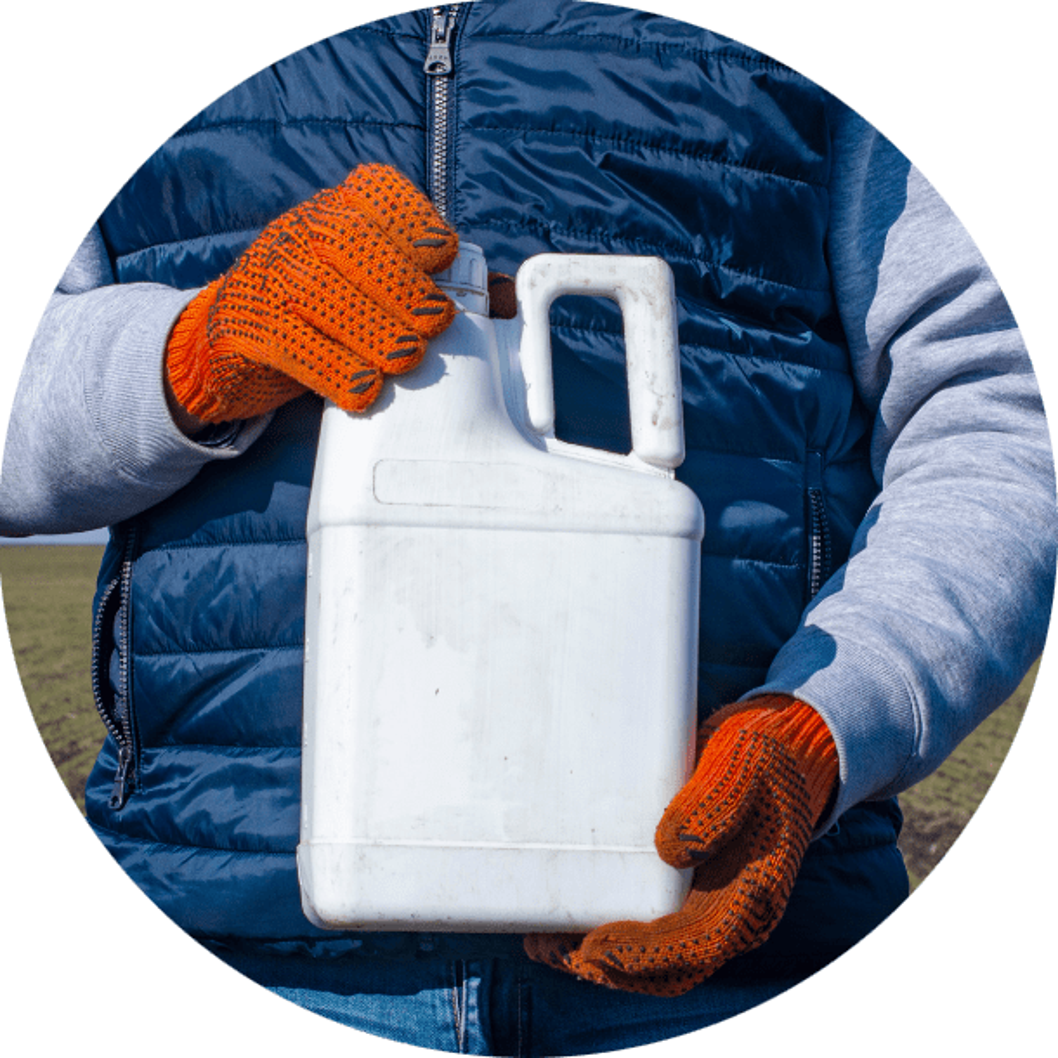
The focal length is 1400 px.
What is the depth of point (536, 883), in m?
0.625
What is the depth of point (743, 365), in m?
0.739
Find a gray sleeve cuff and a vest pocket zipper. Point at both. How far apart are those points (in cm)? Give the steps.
Gray sleeve cuff: pixel (850, 711), depth ≈ 67.1 cm
Vest pocket zipper: pixel (103, 687), depth ≈ 77.3 cm
Difference in the image plane ≈ 38.9 cm
Depth difference = 77.3 - 67.1 = 10.2 cm
Straight-line distance = sqrt(difference in the image plane^2 + depth difference^2) = sqrt(38.9^2 + 10.2^2) = 40.2 cm
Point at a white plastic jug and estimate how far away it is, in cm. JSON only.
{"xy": [502, 630], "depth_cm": 62.6}
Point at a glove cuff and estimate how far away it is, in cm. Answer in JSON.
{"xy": [193, 359], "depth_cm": 67.8}
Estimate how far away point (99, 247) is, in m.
0.767
